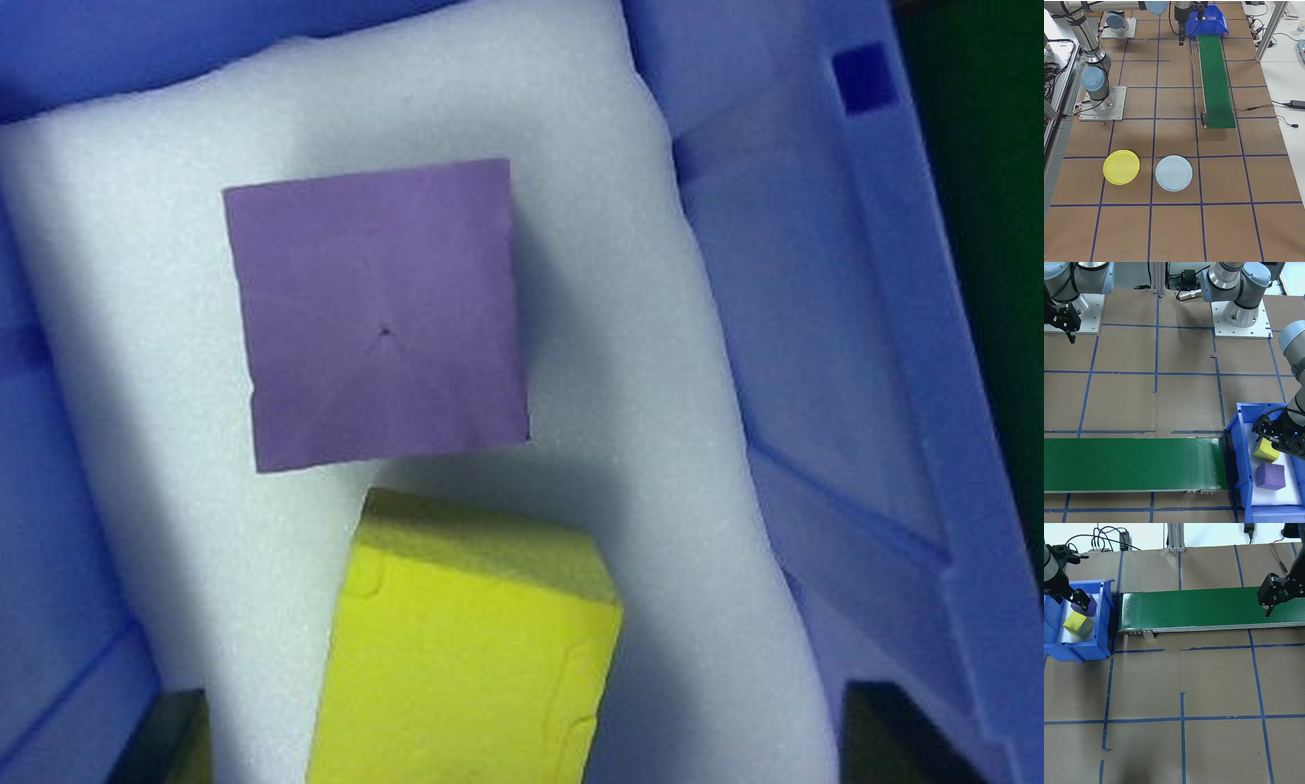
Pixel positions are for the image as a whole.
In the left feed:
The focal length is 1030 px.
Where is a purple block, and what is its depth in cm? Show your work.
Position in the image: (372, 310)
Edges: (365, 171), (397, 455)
Size in pixels = √((397 - 365)² + (455 - 171)²) = 286 px
True size ≈ 5.8 cm
Depth = focal length × true size / size in pixels = 1030 × 5.8 / 286 = 20.9 cm
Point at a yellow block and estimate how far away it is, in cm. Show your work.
Position in the image: (468, 698)
Edges: (331, 657), (596, 710)
Size in pixels = √((596 - 331)² + (710 - 657)²) = 270 px
True size ≈ 5.6 cm
Depth = focal length × true size / size in pixels = 1030 × 5.6 / 270 = 21.4 cm
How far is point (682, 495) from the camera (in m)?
0.273
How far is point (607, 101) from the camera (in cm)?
26.4
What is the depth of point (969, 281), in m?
0.236
